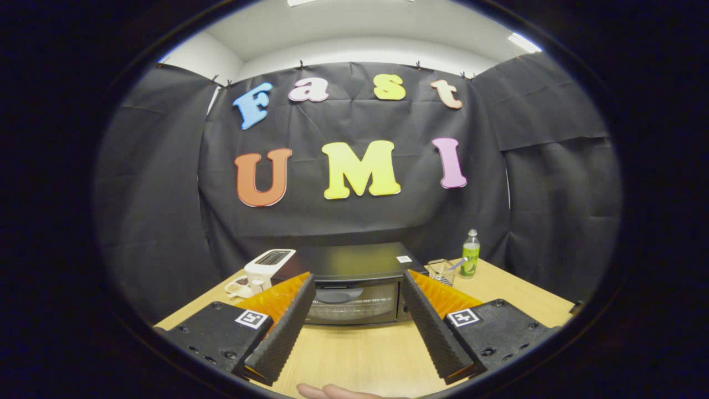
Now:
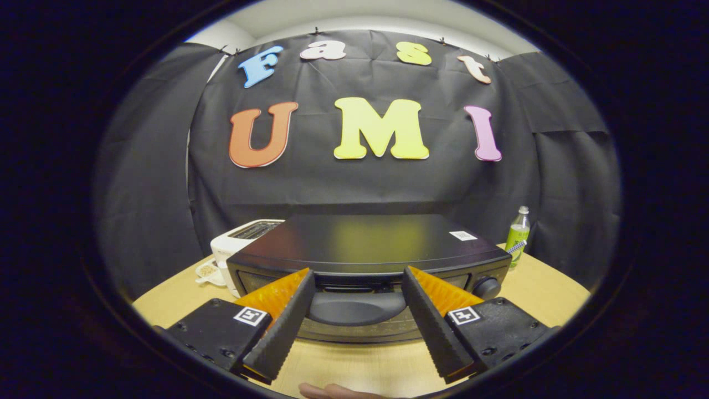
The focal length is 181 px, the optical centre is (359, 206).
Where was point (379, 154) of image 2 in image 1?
[359, 193]
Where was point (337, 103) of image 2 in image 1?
[323, 149]
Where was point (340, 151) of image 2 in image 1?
[329, 193]
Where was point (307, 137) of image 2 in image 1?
[301, 181]
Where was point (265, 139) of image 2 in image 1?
[267, 182]
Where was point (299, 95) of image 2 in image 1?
[292, 141]
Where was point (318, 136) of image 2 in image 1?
[310, 179]
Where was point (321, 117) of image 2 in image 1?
[311, 163]
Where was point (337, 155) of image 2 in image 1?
[326, 196]
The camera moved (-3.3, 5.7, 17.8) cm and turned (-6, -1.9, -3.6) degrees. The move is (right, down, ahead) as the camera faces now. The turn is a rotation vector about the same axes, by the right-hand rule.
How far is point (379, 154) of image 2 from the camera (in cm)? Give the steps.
In image 1: (359, 193)
Lens distortion: too large to triangulate
Depth by eye ≈ 59.6 cm
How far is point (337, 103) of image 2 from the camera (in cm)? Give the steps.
In image 1: (323, 149)
Lens distortion: too large to triangulate
Depth by eye ≈ 58.8 cm
